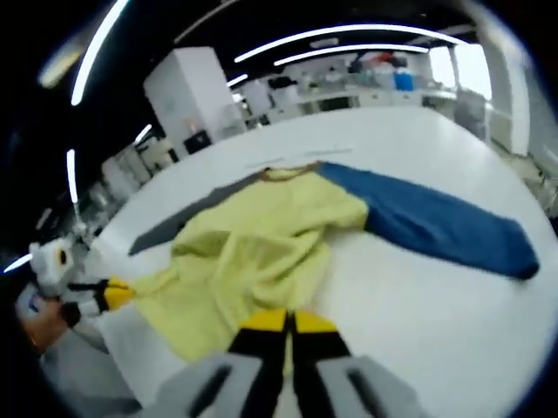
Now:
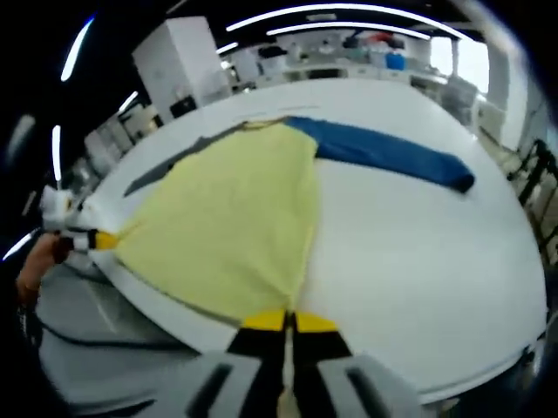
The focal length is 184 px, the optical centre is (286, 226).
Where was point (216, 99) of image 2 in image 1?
[231, 134]
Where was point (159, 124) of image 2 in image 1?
[174, 159]
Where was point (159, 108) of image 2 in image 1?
[173, 142]
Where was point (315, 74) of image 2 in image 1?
[326, 104]
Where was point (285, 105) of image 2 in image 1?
[309, 147]
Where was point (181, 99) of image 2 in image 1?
[195, 134]
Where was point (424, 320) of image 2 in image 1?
out of view
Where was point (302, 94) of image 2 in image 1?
[325, 130]
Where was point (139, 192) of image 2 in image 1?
[141, 255]
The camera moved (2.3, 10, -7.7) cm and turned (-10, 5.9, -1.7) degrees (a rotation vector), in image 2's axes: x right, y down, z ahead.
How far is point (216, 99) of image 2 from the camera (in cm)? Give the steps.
In image 1: (231, 134)
Lens distortion: too large to triangulate
Depth ≈ 231.3 cm
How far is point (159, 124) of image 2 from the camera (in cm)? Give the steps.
In image 1: (174, 159)
Lens distortion: too large to triangulate
Depth ≈ 247.2 cm
